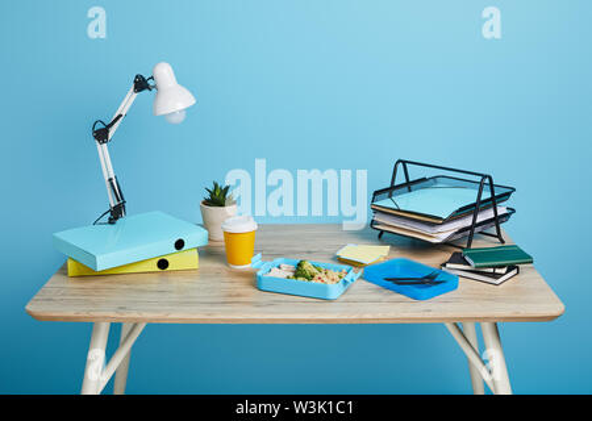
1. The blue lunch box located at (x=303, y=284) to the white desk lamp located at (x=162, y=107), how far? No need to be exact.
0.6 metres
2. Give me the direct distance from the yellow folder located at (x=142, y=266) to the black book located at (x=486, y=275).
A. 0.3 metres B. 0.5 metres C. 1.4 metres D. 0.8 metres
D
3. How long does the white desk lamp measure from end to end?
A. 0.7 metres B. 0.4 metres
B
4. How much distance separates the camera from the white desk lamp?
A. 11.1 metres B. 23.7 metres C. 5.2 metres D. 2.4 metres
D
